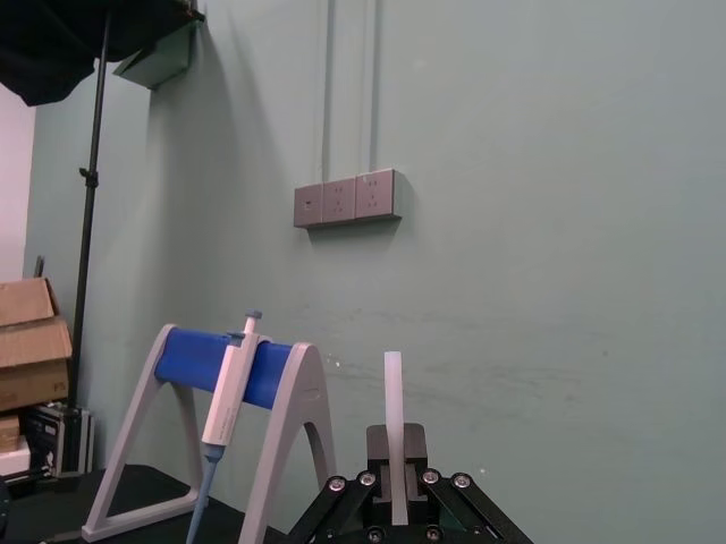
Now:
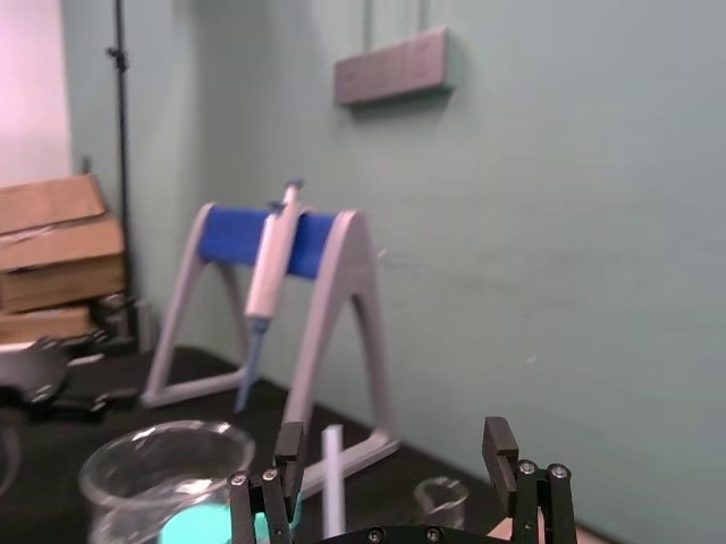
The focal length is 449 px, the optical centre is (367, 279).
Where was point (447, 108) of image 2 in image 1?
[396, 234]
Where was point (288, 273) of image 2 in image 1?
[245, 401]
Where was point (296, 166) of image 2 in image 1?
[255, 283]
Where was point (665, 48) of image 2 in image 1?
[570, 198]
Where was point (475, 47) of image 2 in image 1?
[418, 185]
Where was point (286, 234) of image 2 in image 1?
[244, 364]
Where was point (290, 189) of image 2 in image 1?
[249, 321]
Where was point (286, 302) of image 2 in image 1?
[240, 412]
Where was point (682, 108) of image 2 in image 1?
[589, 246]
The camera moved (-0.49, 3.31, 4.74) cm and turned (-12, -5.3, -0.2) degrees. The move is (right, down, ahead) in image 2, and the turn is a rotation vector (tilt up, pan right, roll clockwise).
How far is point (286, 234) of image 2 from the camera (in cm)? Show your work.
Match in image 1: (244, 364)
Lens distortion: small
Without the rotation = (244, 364) rotated by (12, 5.3, 0.2) degrees = (289, 268)
Disparity in y = 268 - 234 = 34 px
Pixels from centre = 268 - 279 = -11 px
Depth = (focal length * move down - pixels from centre * move ahead) / disparity = (449 * 3.31 - (-11) * 4.74) / 34 = (1486.19 - (-52.14)) / 34 = 1538.33 / 34 = 45.2 cm
